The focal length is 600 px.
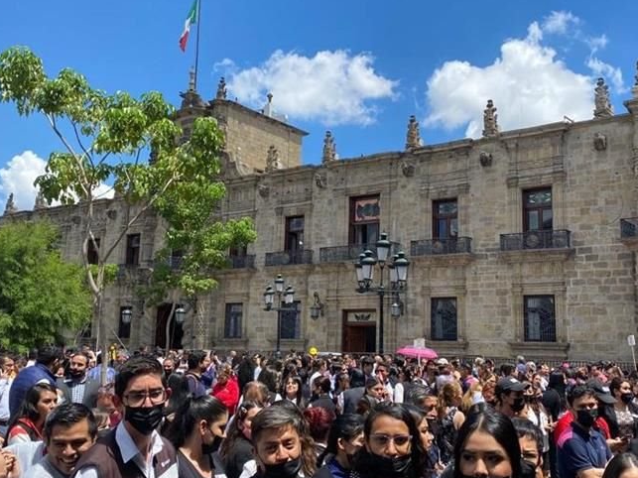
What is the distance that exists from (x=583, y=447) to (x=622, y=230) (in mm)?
16245

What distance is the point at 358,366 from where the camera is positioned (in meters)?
15.3

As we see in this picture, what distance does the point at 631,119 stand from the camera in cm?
1852

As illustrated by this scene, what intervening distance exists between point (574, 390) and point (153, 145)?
414 inches

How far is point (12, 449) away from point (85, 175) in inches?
388

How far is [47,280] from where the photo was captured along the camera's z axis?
18683mm

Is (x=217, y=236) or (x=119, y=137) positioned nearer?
(x=119, y=137)

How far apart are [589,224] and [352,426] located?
694 inches

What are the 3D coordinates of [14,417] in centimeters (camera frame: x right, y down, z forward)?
(-240, 141, 475)

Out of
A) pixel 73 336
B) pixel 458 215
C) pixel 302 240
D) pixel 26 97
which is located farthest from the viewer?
pixel 73 336

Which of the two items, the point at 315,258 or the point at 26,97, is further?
the point at 315,258

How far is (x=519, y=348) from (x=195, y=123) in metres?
12.7

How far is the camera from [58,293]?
61.0 ft

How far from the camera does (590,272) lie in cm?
1861

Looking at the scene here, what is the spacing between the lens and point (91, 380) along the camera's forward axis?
28.6 ft

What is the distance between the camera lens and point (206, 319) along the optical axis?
26.8 meters

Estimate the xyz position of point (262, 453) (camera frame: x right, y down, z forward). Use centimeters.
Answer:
(-27, 101, 279)

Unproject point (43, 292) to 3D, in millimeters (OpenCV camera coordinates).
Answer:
(-8321, 1614, 18292)

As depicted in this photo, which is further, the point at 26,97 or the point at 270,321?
the point at 270,321

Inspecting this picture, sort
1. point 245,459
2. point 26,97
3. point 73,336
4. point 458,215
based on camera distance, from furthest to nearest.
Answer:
point 73,336 → point 458,215 → point 26,97 → point 245,459

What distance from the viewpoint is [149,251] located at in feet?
99.1

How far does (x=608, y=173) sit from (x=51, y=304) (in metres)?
17.7

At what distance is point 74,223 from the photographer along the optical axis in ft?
110
